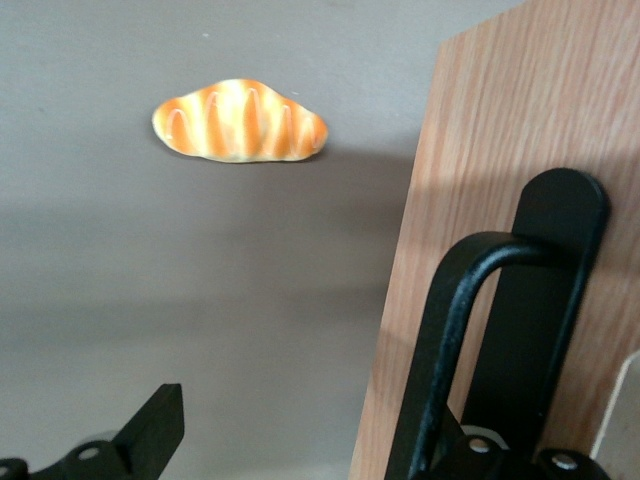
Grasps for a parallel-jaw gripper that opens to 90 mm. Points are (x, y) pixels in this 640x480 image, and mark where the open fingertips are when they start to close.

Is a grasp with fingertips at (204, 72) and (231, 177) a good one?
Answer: Yes

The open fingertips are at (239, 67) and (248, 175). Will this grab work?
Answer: Yes

